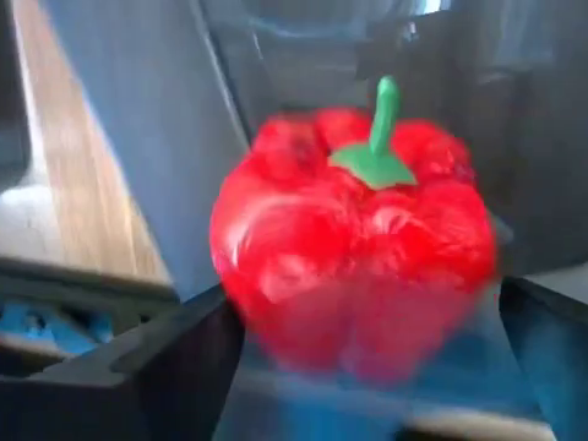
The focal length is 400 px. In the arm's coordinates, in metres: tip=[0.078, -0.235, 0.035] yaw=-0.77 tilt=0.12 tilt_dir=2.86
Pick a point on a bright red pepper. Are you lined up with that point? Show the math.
Bright red pepper: at (354, 250)
Where the gripper would land: (376, 293)
Offset right in the image ≈ -0.005 m
Offset up in the image ≈ 0.023 m
Image right, in the arm's axes = (cos(yaw), sin(yaw)) = (cos(-0.77), sin(-0.77)) = (0.718, -0.696)
Image up, in the arm's axes = (-sin(yaw), cos(yaw)) = (0.696, 0.718)
Move = offset right * image right + offset up * image up = -0.005 * (0.718, -0.696) + 0.023 * (0.696, 0.718) = (0.012, 0.020) m
New position = tip + move = (0.078, -0.235) + (0.012, 0.020) = (0.090, -0.215) m
Length of the move = sqrt(0.012^2 + 0.020^2) = 0.023 m
Lined up (within 0.02 m)? 0.023 >= 0.02, so no
